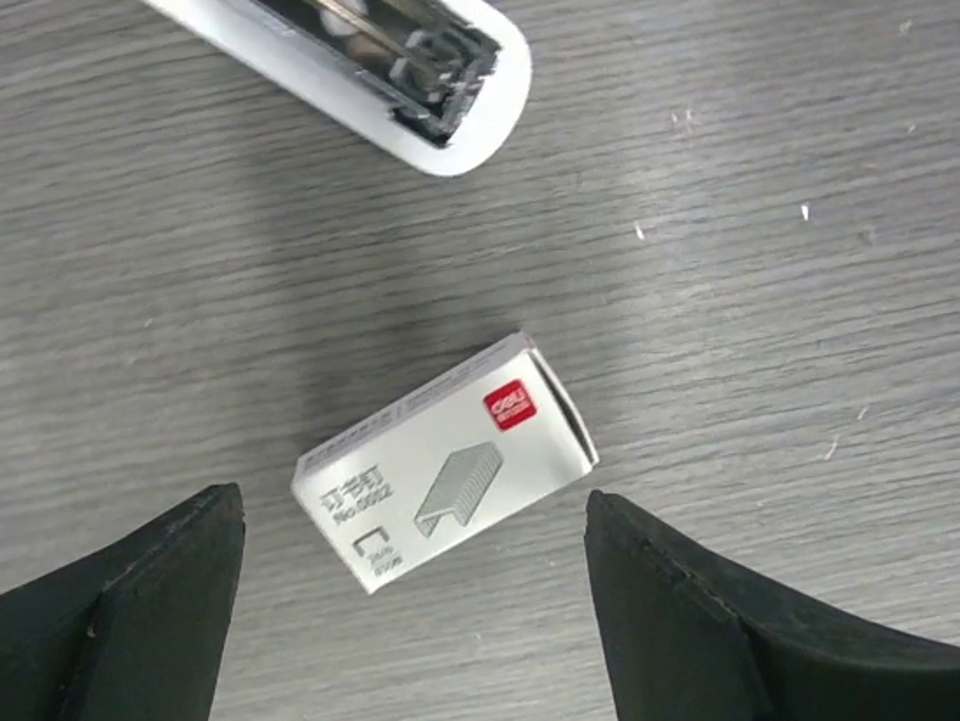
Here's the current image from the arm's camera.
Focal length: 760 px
- the stubby white stapler vs the tiny white box at [473, 445] nearer camera: the stubby white stapler
- gripper opening for the tiny white box at [473, 445]: 31 millimeters
- approx. length of the tiny white box at [473, 445]: 57 millimeters
